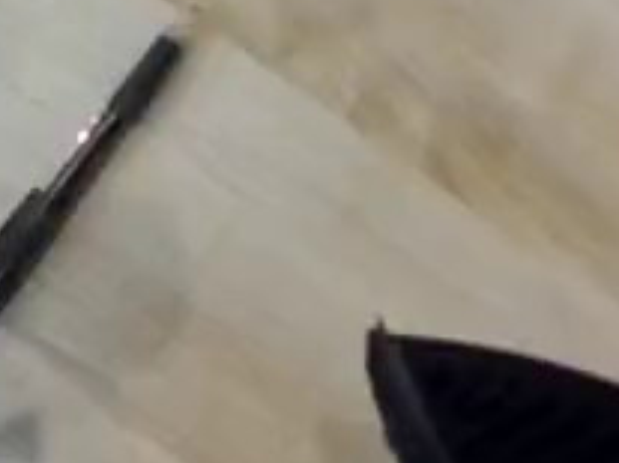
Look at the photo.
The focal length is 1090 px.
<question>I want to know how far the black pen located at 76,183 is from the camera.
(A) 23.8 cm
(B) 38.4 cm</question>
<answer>(B)</answer>
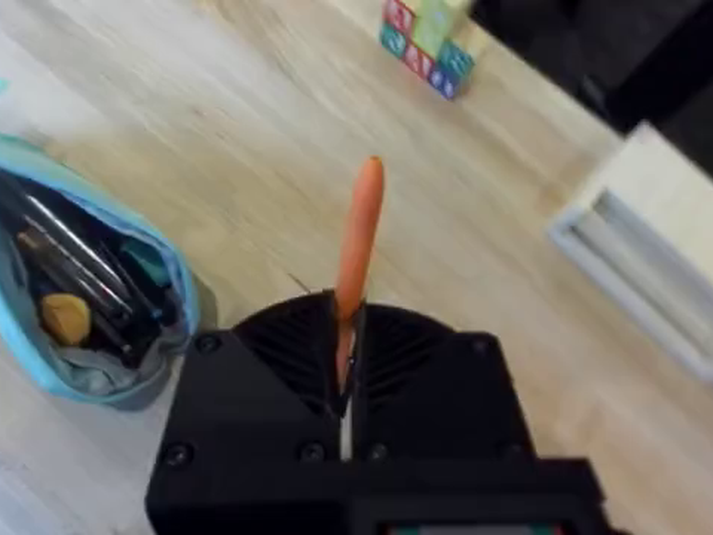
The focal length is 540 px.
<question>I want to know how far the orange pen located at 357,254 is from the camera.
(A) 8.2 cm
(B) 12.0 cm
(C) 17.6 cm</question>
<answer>(C)</answer>
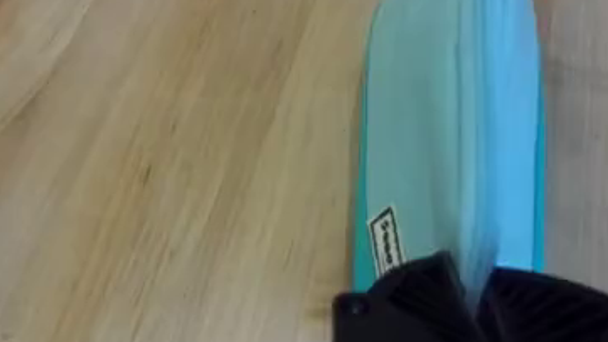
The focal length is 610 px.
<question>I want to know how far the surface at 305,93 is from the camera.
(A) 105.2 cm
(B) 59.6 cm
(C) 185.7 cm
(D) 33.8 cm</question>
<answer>(D)</answer>
